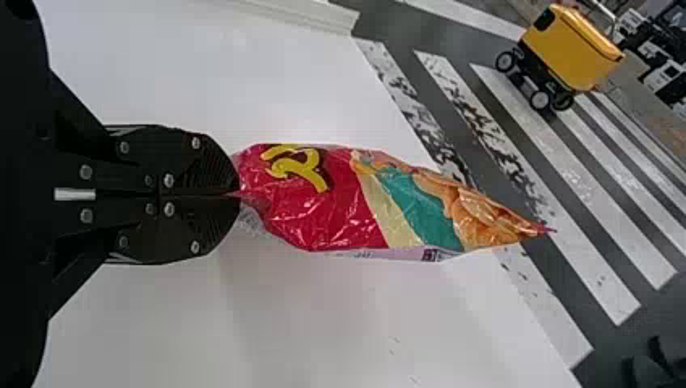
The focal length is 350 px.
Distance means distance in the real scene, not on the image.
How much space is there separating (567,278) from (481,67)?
2.180 m

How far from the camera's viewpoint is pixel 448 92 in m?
2.606

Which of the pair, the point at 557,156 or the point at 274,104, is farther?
the point at 557,156

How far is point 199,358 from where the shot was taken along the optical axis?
251 mm

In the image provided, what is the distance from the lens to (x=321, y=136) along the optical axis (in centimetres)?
45.9

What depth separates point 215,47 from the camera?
47.0cm

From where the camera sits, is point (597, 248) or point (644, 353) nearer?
point (644, 353)

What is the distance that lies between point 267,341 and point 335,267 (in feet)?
0.320

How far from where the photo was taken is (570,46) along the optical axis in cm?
300.2

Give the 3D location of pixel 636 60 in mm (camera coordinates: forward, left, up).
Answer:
(5451, -4506, 2068)

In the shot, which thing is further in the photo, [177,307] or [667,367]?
[667,367]

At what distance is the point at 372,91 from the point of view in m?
0.587

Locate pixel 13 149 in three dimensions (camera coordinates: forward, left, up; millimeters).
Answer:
(110, 106, 14)

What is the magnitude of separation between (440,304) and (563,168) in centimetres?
287.6

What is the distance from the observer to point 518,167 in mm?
2399

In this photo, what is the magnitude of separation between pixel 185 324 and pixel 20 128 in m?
0.191

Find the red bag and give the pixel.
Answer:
(324,202)

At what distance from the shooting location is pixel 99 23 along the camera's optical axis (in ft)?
1.312
